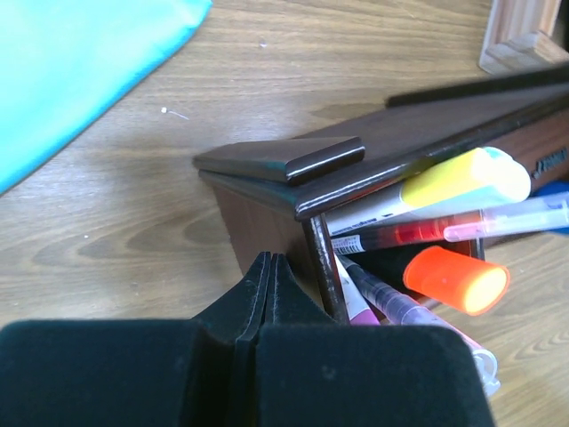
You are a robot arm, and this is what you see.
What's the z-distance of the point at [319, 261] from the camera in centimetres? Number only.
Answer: 11.3
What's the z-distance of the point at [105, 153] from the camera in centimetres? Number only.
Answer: 21.0
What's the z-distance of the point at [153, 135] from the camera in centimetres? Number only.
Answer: 22.0
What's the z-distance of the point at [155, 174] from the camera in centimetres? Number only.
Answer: 22.3
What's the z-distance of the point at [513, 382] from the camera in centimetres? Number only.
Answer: 41.7
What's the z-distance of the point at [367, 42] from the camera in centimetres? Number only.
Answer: 27.3
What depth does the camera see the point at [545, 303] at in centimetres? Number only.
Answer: 42.2
